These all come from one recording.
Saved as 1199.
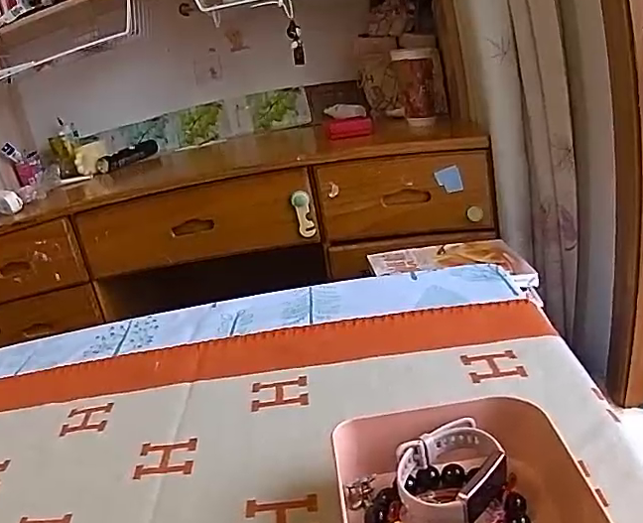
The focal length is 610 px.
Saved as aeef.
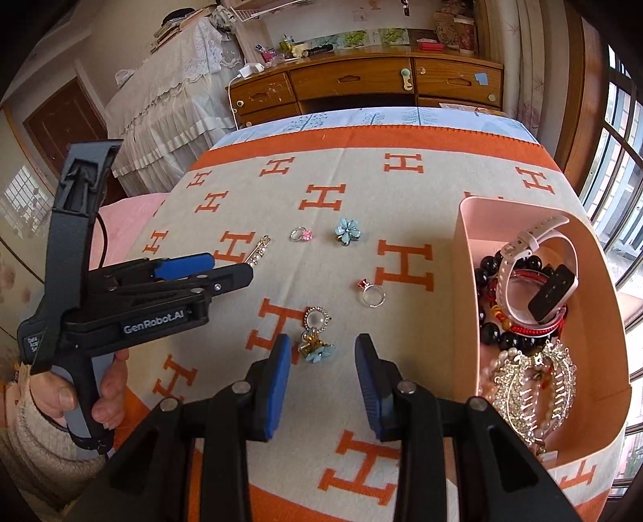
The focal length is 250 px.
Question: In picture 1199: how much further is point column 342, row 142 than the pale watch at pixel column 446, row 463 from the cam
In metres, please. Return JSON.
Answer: {"result_m": 0.862}

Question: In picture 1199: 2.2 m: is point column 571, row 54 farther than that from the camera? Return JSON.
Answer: {"result": false}

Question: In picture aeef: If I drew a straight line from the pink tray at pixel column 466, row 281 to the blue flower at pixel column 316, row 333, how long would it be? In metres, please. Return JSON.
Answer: {"result_m": 0.106}

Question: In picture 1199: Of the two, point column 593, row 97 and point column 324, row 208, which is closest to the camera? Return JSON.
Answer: {"result": "point column 593, row 97"}

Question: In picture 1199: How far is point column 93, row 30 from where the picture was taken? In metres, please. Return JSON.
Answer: {"result_m": 1.510}

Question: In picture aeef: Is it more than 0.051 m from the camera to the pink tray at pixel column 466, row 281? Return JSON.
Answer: {"result": true}

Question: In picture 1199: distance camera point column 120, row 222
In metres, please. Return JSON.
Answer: {"result_m": 1.187}

